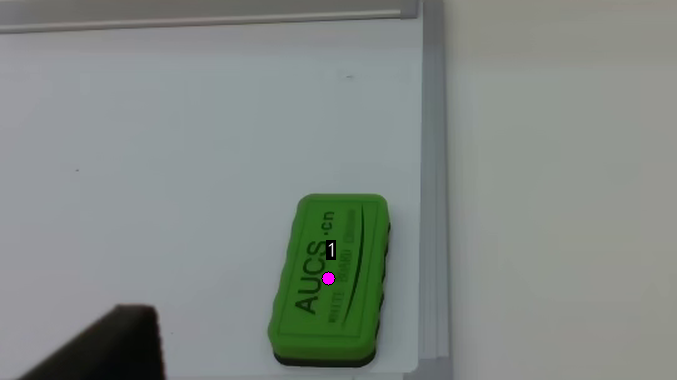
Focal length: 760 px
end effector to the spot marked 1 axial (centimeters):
26.3
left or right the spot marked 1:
left
